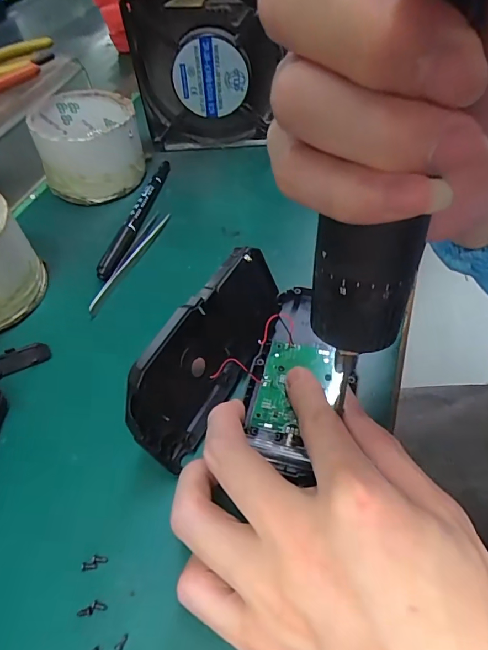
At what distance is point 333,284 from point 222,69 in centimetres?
27.6

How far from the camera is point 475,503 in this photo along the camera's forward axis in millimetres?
344

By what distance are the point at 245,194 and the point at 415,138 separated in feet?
0.863

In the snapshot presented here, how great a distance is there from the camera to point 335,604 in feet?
0.465

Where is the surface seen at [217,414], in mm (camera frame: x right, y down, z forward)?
(-12, 42, 201)

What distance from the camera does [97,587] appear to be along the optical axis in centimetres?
18.9

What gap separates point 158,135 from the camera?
388 millimetres

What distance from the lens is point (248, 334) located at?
9.70 inches

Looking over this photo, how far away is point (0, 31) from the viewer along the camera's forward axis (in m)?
0.704

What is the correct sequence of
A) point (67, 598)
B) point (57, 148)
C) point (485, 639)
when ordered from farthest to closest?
1. point (57, 148)
2. point (67, 598)
3. point (485, 639)

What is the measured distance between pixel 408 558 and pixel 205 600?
0.078 m

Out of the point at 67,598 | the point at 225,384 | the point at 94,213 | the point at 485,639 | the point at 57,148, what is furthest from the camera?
the point at 94,213

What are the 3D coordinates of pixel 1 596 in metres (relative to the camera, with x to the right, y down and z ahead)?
(-0.105, 0.118, 0.188)

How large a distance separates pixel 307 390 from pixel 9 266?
195 mm

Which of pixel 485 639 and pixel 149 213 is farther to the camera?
pixel 149 213

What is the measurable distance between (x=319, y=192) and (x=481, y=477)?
329mm

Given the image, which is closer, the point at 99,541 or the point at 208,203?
the point at 99,541

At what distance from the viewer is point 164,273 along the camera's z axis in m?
0.305

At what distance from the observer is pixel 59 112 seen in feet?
1.187

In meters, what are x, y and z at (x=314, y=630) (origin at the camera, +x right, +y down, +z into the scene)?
(0.024, 0.102, 0.144)

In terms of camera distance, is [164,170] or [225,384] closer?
[225,384]

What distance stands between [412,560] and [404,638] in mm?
23

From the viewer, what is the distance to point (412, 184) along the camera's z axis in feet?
0.361
